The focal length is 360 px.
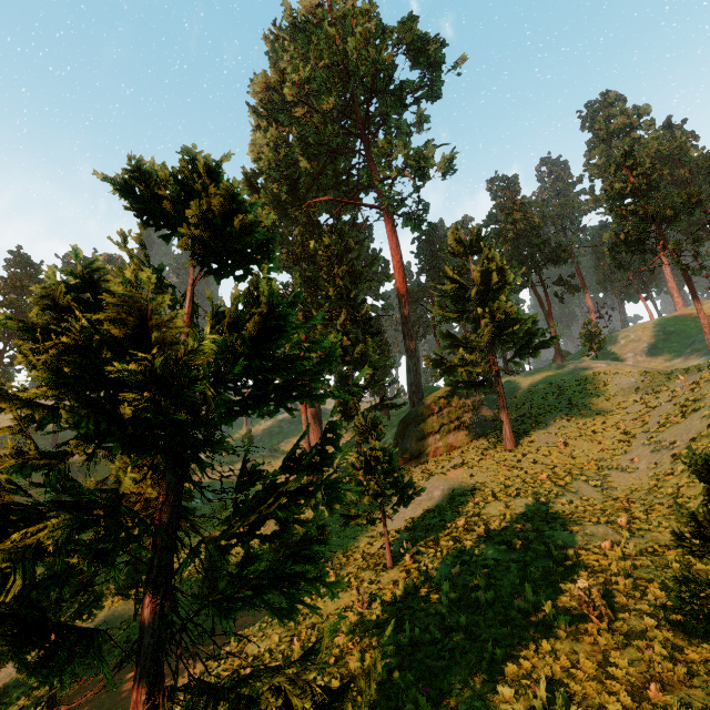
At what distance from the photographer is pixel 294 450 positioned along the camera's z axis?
571 cm

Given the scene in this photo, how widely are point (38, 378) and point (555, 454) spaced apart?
23.2 metres

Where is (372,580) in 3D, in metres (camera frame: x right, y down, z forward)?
(0.68, 8.91, 14.01)

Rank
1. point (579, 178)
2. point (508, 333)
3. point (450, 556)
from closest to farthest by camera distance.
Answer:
point (450, 556) → point (508, 333) → point (579, 178)

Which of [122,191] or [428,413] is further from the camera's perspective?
[428,413]

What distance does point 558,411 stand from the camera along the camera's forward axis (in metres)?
27.3

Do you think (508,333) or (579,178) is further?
(579,178)

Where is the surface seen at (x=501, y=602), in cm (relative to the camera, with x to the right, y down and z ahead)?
(379, 639, 915)

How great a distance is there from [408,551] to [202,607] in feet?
38.1

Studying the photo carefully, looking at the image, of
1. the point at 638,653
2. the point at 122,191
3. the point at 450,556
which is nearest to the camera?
the point at 122,191

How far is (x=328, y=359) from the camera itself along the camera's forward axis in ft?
19.4

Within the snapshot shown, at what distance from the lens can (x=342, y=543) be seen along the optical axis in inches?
853

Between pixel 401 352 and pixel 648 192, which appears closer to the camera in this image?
pixel 648 192

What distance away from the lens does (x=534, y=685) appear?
6.43 metres

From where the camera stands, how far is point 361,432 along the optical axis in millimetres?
15922

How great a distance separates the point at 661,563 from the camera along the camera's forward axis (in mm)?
9602

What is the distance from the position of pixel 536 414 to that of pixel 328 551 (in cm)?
1913

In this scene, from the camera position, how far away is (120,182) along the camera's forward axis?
219 inches

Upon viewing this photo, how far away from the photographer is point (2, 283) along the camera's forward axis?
171ft

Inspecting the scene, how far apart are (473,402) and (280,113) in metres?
33.2

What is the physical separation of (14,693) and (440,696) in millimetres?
18609

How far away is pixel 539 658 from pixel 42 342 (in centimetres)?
978

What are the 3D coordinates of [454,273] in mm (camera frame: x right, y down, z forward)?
(7145, -5868, 25547)
